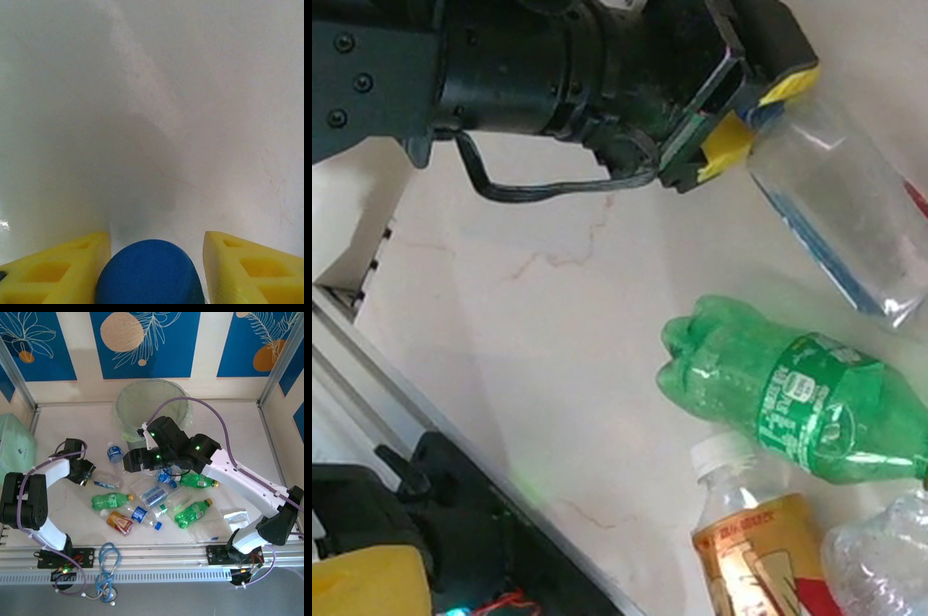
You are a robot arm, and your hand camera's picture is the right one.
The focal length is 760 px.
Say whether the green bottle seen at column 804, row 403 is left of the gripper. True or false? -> False.
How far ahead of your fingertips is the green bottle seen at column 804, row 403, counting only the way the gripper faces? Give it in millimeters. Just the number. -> 203
